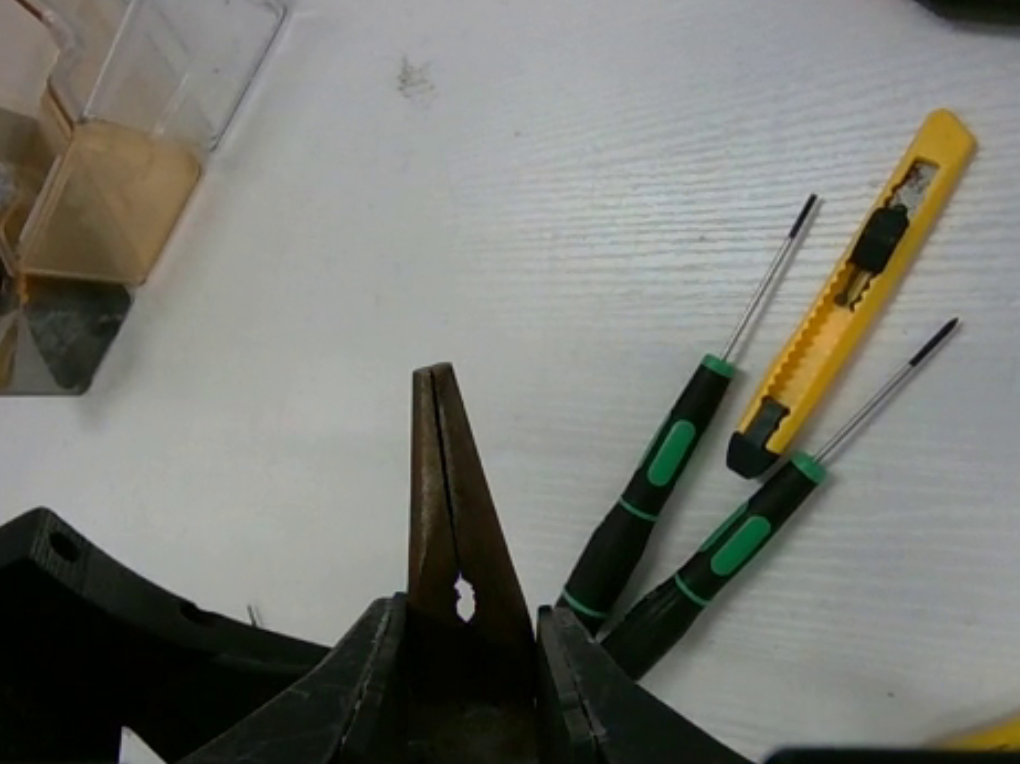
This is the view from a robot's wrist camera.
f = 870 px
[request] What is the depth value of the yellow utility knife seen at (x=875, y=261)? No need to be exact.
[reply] approx. 22 centimetres
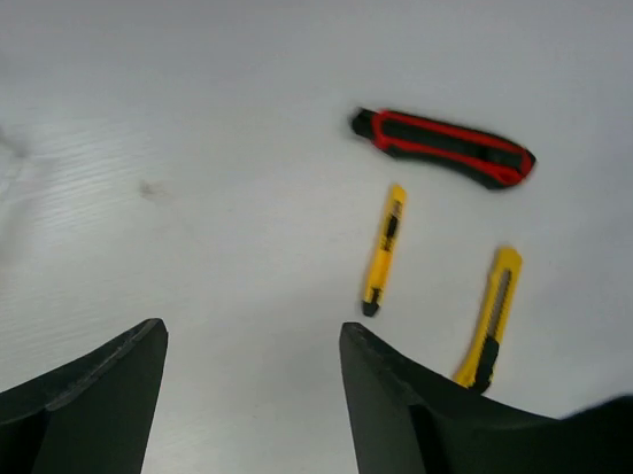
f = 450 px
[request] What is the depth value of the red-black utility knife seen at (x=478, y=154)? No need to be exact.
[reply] approx. 34 centimetres
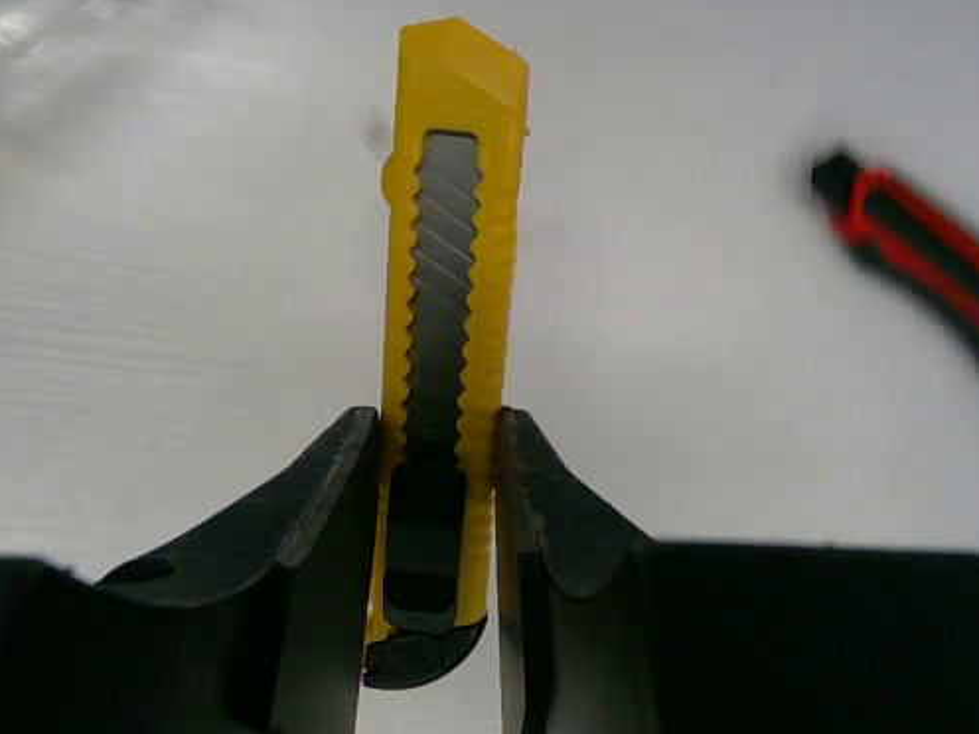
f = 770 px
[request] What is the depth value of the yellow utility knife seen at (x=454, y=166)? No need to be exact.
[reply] approx. 12 centimetres
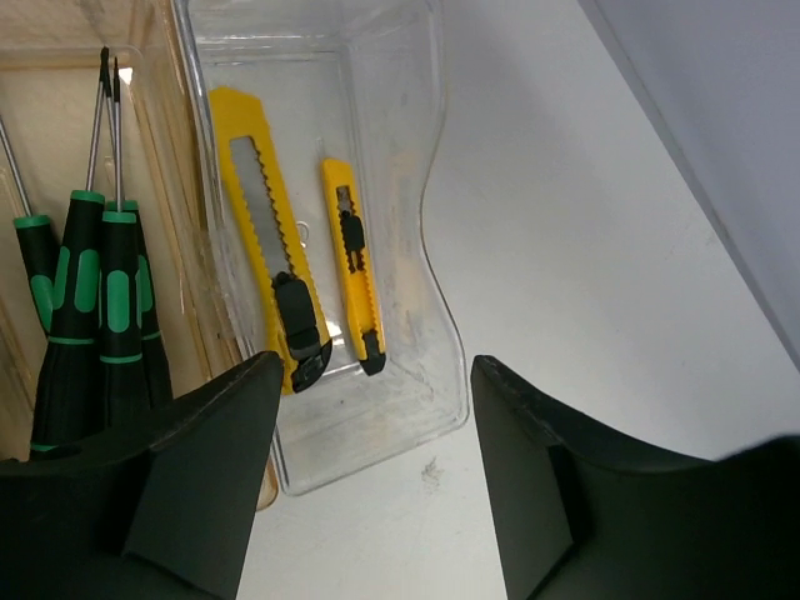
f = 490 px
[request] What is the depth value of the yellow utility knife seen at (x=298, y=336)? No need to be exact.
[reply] approx. 21 centimetres
